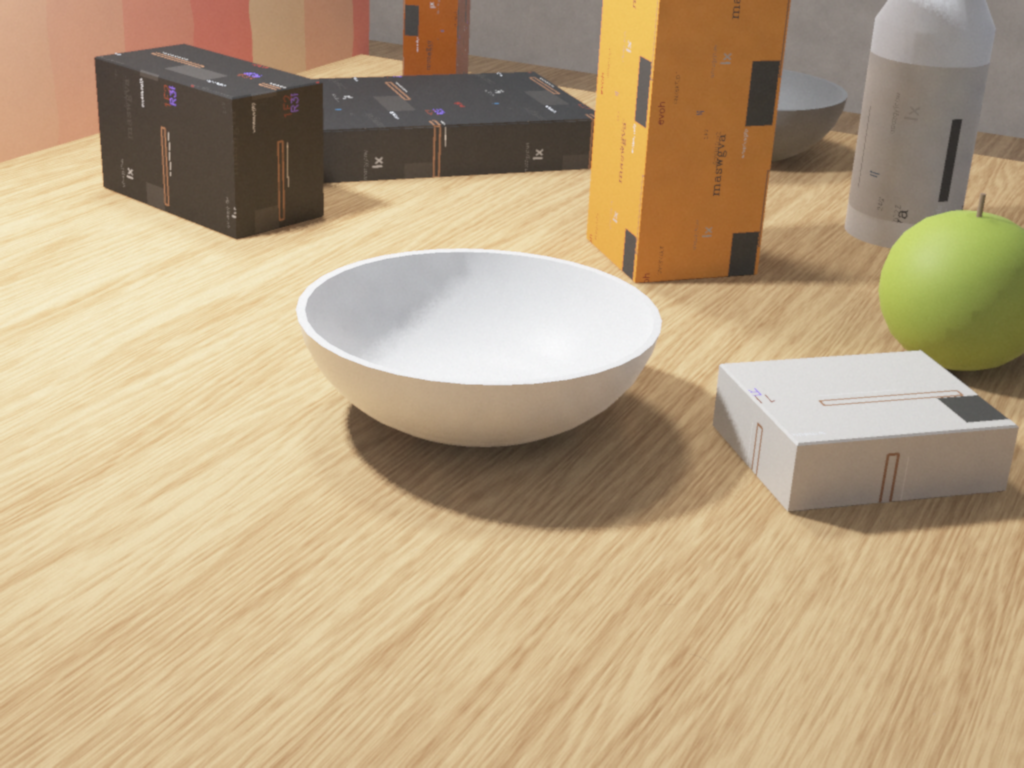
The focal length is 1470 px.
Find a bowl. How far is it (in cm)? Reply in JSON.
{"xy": [479, 340], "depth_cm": 62.2}
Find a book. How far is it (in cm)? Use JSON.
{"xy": [451, 126], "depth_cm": 86.5}
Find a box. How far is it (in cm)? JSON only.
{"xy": [211, 138], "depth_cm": 74.5}
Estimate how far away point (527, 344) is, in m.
0.619
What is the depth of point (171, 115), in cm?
76.3
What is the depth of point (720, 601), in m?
0.464
